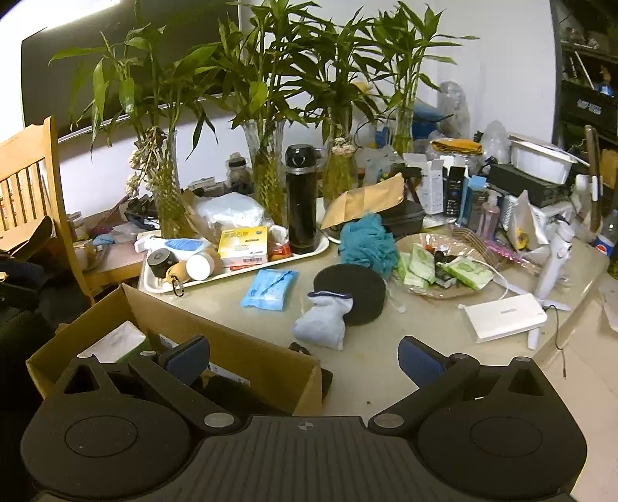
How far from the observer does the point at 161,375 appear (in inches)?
2.83

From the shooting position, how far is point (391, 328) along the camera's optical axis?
46.2cm

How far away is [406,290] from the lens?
21.09 inches

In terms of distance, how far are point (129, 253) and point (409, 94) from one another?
3.428 ft

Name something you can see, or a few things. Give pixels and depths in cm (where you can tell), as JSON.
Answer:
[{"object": "cardboard box", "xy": [246, 361], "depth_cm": 24.0}, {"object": "teal bath pouf", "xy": [367, 239], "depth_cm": 53.1}, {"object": "black round sponge", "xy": [353, 287]}, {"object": "blue packet", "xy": [269, 287], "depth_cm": 54.0}, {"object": "grey sock", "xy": [322, 321], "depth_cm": 41.7}, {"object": "table", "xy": [371, 358], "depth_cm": 41.4}]

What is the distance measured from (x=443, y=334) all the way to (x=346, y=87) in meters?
0.636

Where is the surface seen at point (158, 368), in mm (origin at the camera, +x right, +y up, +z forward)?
(-44, -30, 76)

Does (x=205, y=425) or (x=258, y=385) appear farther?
(x=258, y=385)

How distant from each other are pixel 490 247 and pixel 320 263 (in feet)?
1.369

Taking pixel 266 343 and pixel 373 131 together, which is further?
pixel 373 131

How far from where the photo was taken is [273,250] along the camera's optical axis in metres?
0.655

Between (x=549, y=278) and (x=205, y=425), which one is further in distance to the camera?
(x=549, y=278)

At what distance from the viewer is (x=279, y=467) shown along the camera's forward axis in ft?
0.143

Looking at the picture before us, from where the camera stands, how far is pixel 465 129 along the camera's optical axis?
1240 mm

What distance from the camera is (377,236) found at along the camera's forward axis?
1.737ft

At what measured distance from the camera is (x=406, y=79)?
70.1cm

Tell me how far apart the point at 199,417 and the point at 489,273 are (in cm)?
58.2

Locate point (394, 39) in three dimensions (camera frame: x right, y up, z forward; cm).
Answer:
(26.6, 68.0, 63.3)
